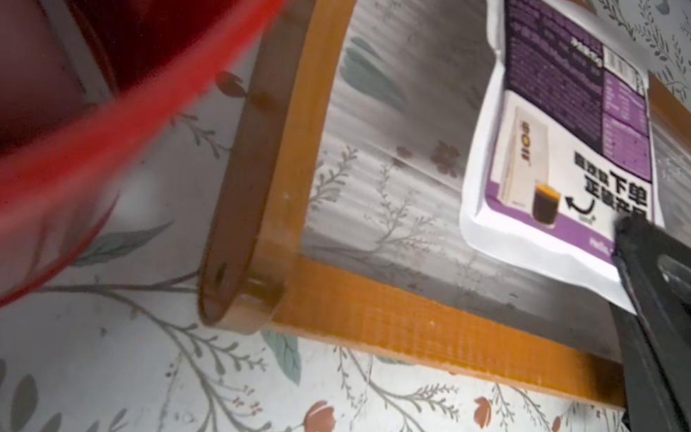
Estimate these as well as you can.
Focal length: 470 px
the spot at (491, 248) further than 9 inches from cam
no
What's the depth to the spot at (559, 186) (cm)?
around 15.5 centimeters
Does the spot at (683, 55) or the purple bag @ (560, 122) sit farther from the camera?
the spot at (683, 55)
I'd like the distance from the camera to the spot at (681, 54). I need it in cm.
around 36.1 centimeters
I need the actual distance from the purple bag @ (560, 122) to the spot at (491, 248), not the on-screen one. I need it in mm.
around 54 millimeters
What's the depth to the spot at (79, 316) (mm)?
around 126 millimeters
